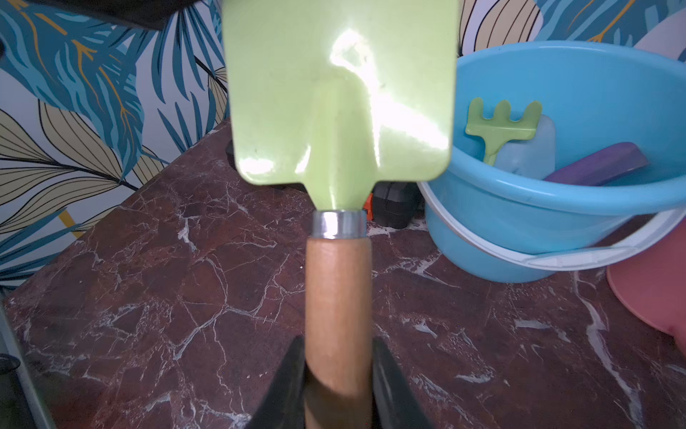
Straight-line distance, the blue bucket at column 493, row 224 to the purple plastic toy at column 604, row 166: 12.5 cm.
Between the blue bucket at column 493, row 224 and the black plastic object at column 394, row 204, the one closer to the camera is the blue bucket.
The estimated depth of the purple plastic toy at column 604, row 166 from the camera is 22.5 cm.
